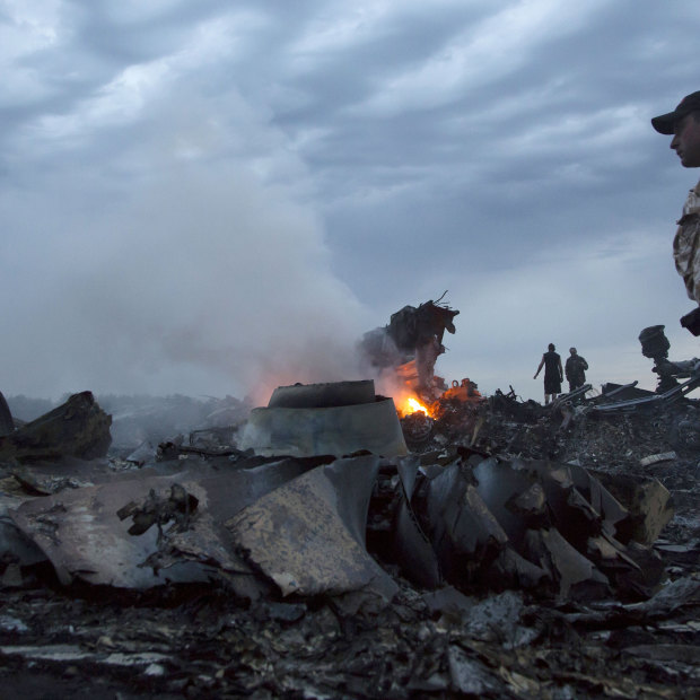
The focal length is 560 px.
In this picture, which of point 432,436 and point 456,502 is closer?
point 456,502

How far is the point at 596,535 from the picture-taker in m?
4.33

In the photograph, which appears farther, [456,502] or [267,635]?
[456,502]

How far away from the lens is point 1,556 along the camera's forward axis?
12.1 feet

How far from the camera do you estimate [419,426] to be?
45.2 ft

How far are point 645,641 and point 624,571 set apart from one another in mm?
1093

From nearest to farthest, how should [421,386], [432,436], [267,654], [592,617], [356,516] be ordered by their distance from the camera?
[267,654], [592,617], [356,516], [432,436], [421,386]

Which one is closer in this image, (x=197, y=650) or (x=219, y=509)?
(x=197, y=650)

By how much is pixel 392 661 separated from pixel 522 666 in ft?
2.04

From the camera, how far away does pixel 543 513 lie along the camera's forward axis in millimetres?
4105

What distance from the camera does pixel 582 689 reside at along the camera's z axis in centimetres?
254

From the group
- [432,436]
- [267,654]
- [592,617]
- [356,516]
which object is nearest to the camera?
[267,654]

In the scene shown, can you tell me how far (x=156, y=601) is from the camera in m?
3.26

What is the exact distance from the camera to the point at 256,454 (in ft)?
21.2

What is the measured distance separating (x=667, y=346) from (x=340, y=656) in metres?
13.8

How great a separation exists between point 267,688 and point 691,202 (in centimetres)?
409

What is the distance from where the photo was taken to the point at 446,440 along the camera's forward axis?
13.3 m

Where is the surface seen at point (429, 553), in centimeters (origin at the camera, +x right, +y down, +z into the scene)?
(54, 139, 379)

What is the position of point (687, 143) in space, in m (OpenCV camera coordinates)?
(2.40, -1.47, 3.96)

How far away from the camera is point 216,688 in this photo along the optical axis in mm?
2469

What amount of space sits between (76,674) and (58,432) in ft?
13.8

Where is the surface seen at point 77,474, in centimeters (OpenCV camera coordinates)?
(-269, 123, 548)

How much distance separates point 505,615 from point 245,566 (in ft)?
4.99
